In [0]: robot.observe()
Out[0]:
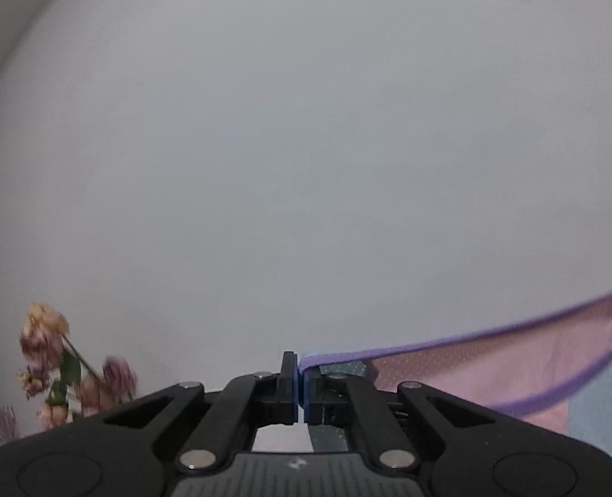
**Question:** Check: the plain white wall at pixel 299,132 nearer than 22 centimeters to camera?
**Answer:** no

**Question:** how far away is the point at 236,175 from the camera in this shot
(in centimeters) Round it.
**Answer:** approximately 57 centimeters

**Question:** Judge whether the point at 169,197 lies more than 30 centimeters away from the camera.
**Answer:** yes

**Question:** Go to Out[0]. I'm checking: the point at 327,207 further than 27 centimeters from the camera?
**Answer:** yes

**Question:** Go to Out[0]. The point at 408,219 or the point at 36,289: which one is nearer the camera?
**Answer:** the point at 408,219

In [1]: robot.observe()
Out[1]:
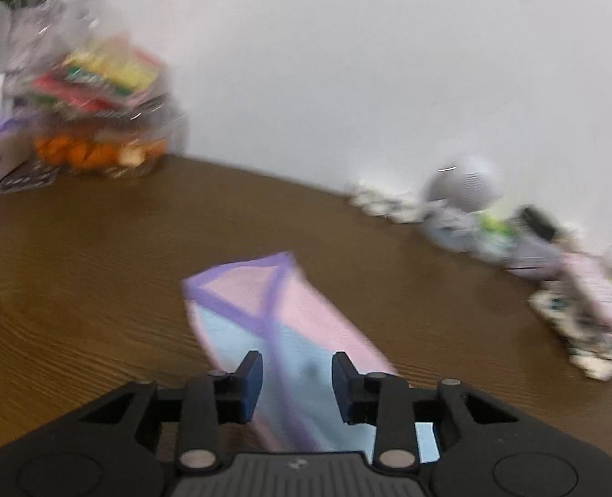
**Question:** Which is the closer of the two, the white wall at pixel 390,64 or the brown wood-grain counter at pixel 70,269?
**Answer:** the brown wood-grain counter

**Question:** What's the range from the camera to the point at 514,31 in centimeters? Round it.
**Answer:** approximately 35 centimeters

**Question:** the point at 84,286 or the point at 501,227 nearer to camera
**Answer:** the point at 84,286

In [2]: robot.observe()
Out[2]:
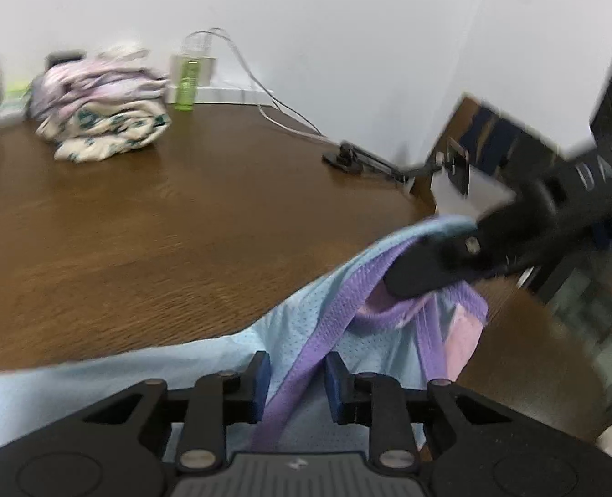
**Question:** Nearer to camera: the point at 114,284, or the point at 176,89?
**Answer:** the point at 114,284

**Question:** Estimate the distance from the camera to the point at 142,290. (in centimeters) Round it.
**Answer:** approximately 23 centimeters

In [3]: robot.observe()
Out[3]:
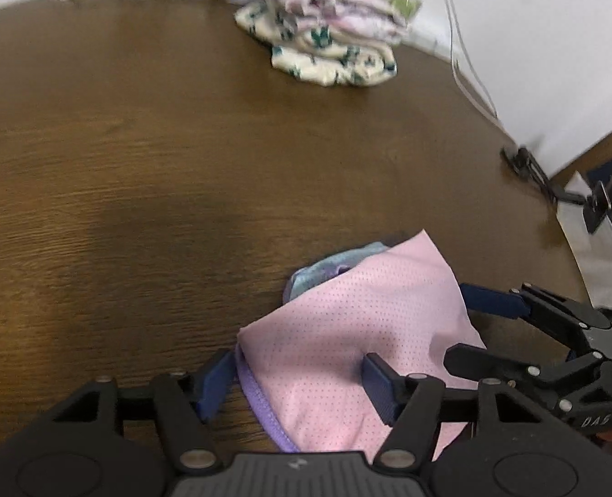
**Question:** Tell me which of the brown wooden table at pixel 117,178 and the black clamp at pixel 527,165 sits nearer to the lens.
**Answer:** the brown wooden table

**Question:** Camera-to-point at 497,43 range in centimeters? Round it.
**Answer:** approximately 56 centimeters

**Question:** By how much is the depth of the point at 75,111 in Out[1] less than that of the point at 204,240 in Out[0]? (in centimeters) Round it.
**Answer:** 29 centimeters

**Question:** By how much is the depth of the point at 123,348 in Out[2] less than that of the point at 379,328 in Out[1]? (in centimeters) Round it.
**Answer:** 10 centimeters

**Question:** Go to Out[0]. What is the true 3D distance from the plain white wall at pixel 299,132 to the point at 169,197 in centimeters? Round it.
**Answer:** approximately 28 centimeters

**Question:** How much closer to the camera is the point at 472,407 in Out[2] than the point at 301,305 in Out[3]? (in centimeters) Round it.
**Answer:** 8 centimeters

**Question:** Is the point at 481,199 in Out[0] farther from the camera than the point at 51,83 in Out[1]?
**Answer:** yes

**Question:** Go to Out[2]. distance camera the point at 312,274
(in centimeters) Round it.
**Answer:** approximately 31 centimeters

